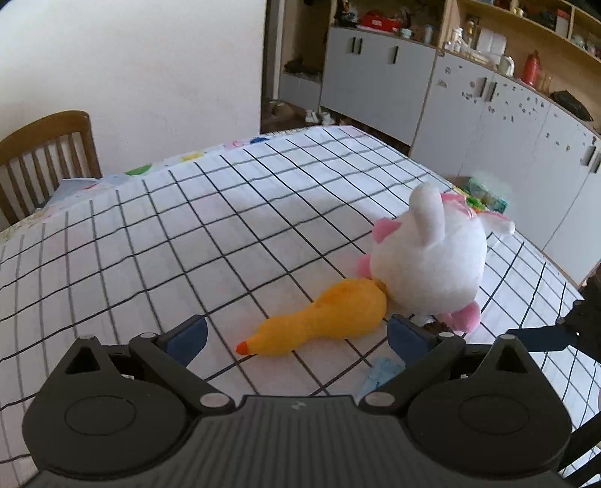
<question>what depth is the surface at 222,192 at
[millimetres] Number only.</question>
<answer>314</answer>
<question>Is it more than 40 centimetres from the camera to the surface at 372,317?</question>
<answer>No</answer>
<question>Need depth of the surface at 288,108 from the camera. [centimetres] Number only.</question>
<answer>255.0</answer>
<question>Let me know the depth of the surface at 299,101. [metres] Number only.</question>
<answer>2.526</answer>
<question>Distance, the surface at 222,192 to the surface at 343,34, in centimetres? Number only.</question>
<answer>226.6</answer>
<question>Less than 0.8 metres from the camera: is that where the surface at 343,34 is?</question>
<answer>No</answer>
